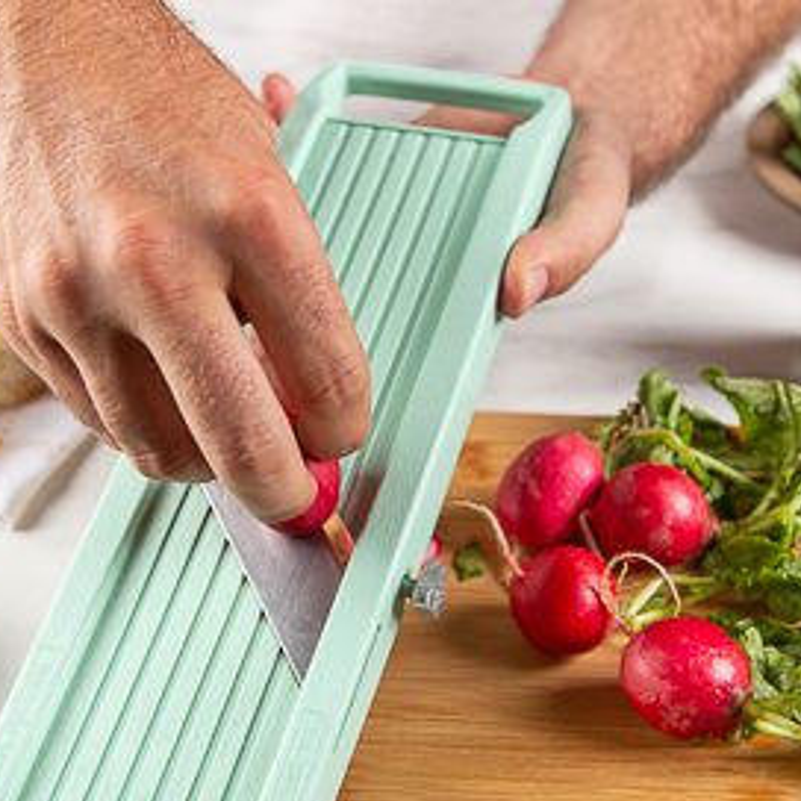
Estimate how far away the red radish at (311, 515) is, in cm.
57.8
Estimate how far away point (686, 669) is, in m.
0.591
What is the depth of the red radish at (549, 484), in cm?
65.7
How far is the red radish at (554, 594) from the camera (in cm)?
62.0
